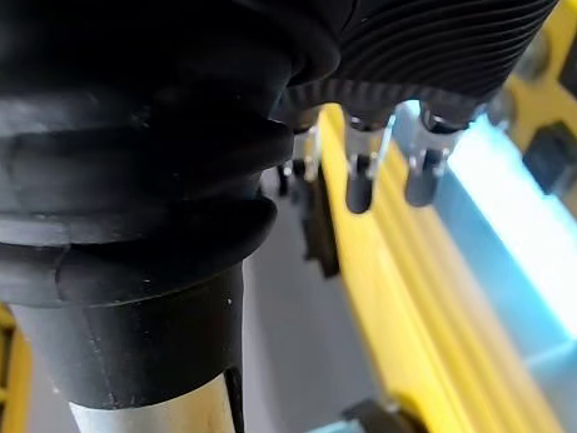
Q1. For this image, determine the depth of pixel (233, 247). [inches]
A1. 2.5 inches

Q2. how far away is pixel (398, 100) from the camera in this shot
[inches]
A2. 3.7 inches

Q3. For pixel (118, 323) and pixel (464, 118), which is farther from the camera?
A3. Pixel (464, 118)

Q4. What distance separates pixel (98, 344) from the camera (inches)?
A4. 2.5 inches

